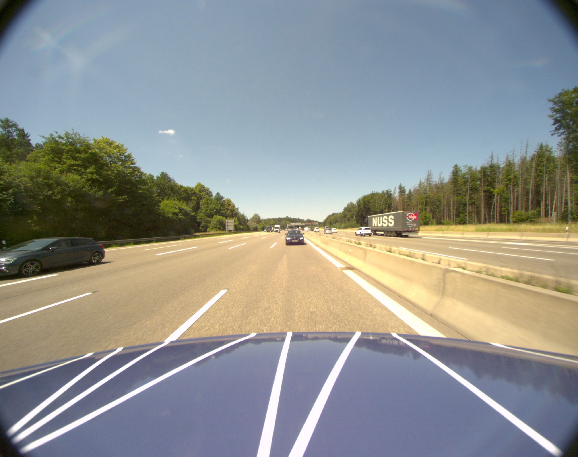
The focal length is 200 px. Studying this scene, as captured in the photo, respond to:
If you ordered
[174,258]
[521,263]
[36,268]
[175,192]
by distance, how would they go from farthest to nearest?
[175,192] > [174,258] > [521,263] > [36,268]

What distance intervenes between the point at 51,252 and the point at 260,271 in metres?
8.83

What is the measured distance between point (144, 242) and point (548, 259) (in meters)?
36.7

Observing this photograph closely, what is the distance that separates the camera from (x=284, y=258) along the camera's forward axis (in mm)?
11267

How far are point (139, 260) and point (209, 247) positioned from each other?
736 centimetres

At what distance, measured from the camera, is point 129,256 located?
1426 cm

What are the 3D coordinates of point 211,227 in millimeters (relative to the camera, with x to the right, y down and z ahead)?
(-28478, -1202, 73103)

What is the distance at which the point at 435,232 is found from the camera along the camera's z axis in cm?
3547

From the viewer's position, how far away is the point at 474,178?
6827cm

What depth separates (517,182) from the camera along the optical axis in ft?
195

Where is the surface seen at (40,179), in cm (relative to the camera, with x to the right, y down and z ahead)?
(-2520, -512, 2045)

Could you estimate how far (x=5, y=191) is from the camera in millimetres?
17550

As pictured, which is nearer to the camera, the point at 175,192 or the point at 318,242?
the point at 318,242

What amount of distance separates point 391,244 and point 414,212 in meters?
11.0

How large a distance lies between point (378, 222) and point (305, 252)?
29037 mm

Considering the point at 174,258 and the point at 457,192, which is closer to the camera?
the point at 174,258

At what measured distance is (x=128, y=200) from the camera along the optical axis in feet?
97.1

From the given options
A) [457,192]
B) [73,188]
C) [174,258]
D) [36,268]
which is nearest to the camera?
[36,268]

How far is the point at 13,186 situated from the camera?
17.8m

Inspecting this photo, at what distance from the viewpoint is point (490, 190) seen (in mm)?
57688

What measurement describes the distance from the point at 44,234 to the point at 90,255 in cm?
1754

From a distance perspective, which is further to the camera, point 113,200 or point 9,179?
point 113,200

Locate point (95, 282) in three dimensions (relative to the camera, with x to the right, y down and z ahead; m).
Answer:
(-6.86, 1.80, 7.14)
